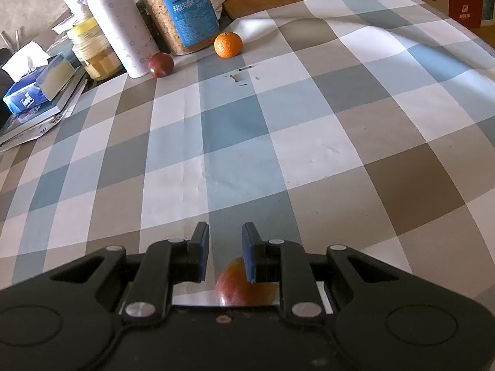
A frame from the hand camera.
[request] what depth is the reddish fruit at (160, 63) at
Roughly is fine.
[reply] I'd estimate 37 cm.
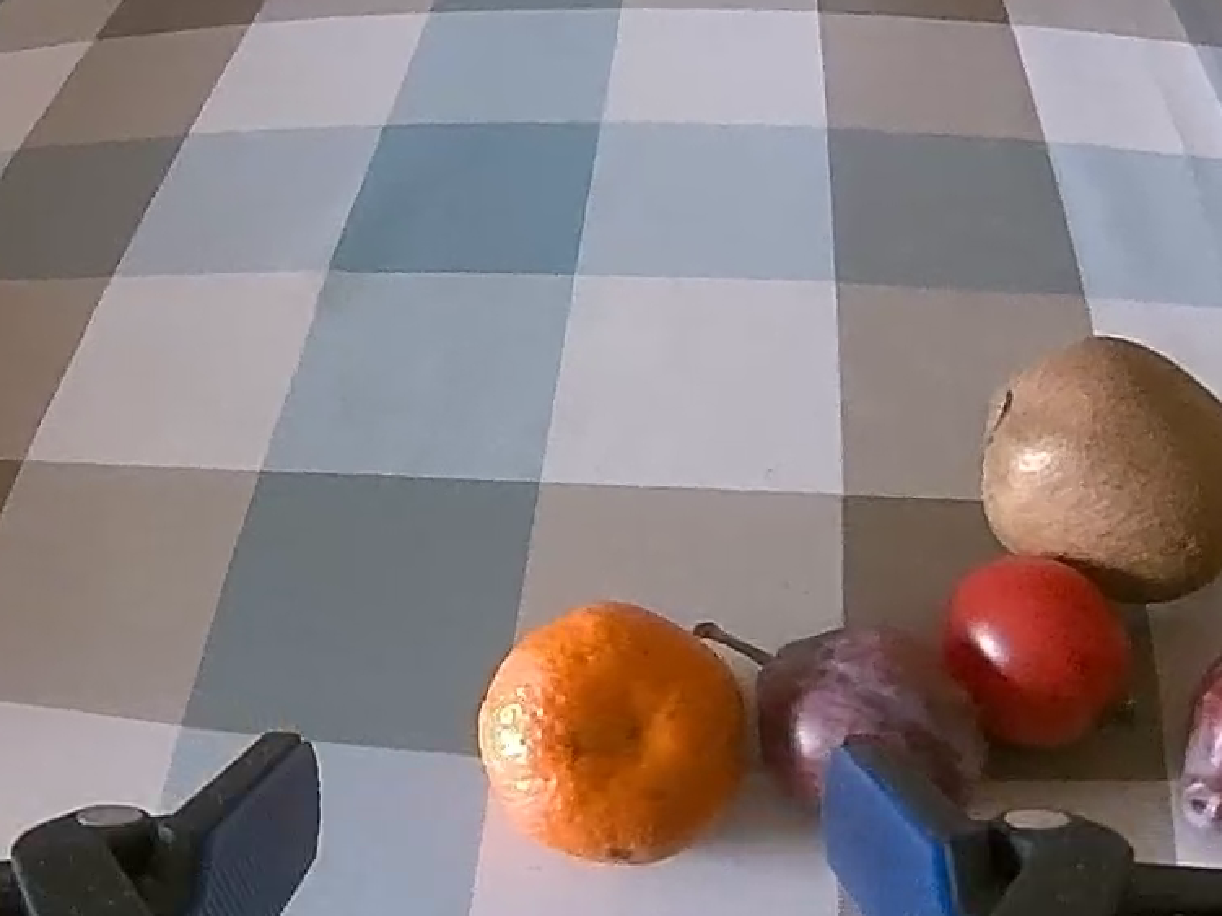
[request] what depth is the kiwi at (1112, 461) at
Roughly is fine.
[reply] I'd estimate 20 cm.
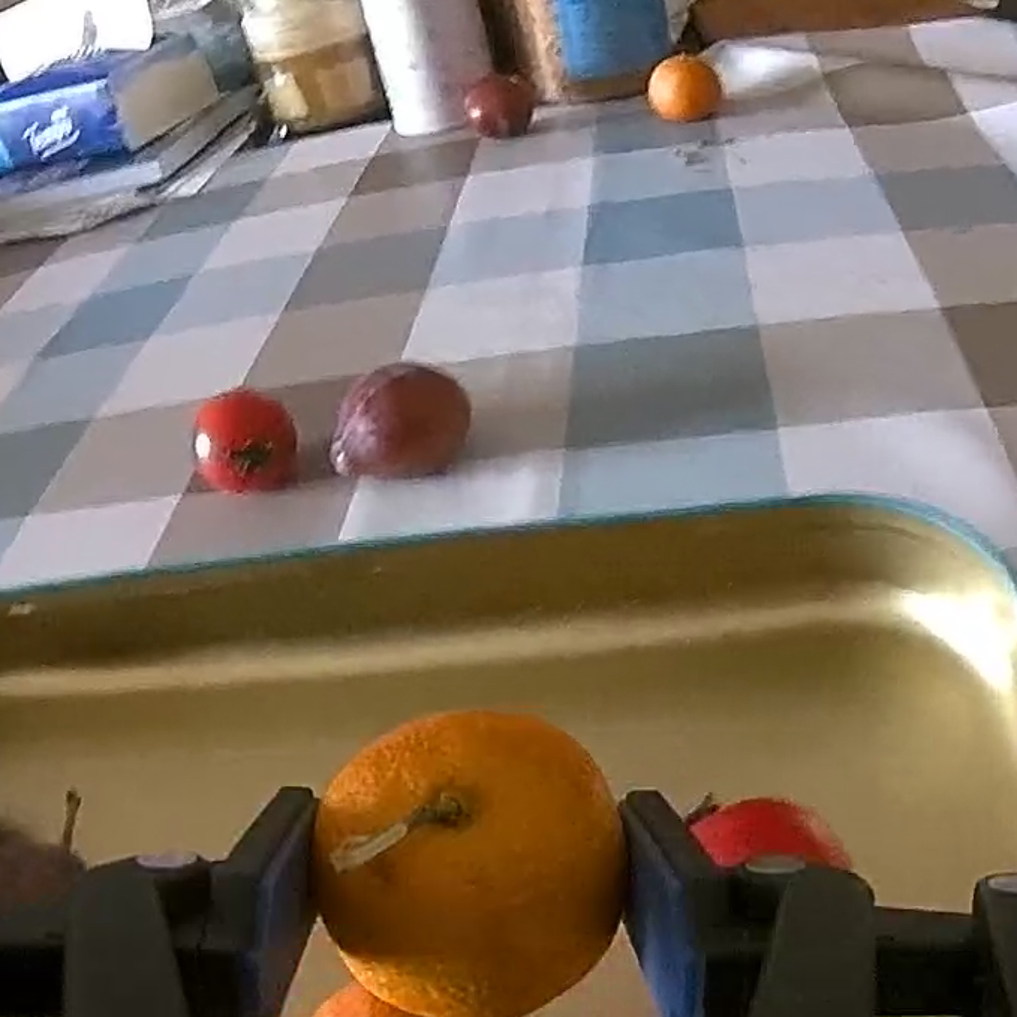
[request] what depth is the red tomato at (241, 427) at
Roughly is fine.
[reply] I'd estimate 33 cm.
